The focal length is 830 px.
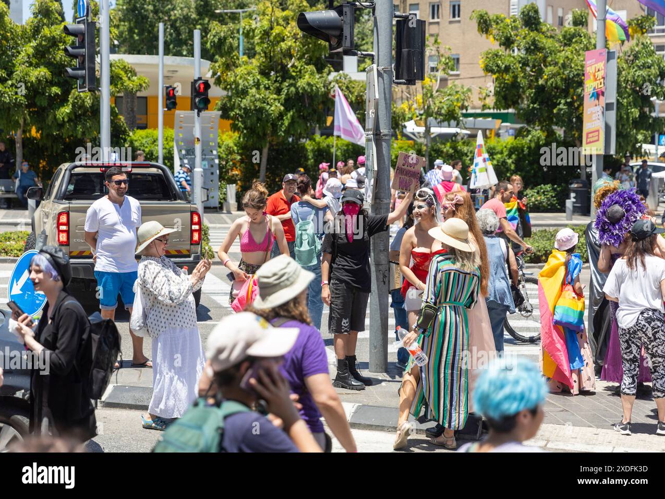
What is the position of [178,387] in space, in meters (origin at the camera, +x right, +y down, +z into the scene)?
(-1.18, 1.05, 6.37)

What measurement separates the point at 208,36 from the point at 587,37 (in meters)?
13.9

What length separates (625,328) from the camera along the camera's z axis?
22.3ft

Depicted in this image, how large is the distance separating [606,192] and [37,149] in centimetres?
2491

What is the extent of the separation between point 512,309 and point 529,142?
24602mm

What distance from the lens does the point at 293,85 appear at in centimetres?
2889

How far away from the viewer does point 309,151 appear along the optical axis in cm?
3130

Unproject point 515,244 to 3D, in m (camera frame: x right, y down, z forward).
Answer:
(2.58, -0.08, 11.70)

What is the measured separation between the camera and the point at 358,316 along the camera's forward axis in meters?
7.88

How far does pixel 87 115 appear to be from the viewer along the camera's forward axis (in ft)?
89.8

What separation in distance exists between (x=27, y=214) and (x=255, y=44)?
1002 cm

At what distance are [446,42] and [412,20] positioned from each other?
158 ft

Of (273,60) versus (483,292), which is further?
(273,60)

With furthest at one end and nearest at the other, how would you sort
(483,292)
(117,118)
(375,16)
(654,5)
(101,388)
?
(117,118)
(654,5)
(375,16)
(483,292)
(101,388)

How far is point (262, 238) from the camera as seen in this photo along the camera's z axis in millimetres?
7658

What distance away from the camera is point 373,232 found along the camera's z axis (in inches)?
309

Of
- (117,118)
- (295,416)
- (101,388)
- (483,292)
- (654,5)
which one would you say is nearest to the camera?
(295,416)

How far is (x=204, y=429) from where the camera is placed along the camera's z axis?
284 cm

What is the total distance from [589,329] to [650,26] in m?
25.1

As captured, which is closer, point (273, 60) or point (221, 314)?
point (221, 314)

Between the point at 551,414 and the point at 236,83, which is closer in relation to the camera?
the point at 551,414

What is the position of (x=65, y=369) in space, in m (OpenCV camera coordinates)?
(-1.42, 0.64, 4.43)
